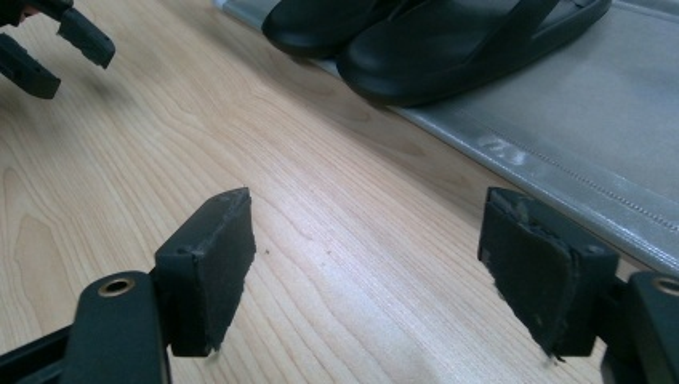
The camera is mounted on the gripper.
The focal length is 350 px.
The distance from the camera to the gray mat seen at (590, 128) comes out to 0.228 meters.
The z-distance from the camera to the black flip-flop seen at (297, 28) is 0.272 meters.
